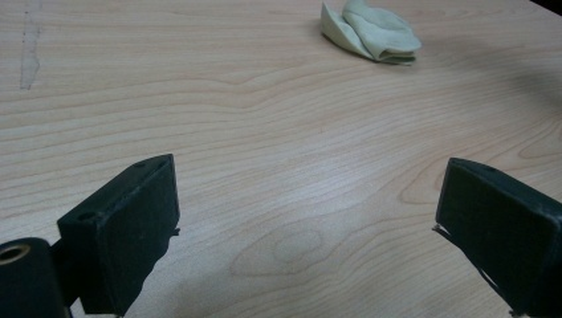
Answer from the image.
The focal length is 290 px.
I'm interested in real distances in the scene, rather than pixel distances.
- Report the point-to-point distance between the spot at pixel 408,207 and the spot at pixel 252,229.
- 86 mm.
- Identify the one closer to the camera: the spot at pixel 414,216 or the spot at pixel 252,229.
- The spot at pixel 252,229.
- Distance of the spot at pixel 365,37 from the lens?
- 262 mm.
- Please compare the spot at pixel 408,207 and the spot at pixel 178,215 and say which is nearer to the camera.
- The spot at pixel 178,215.
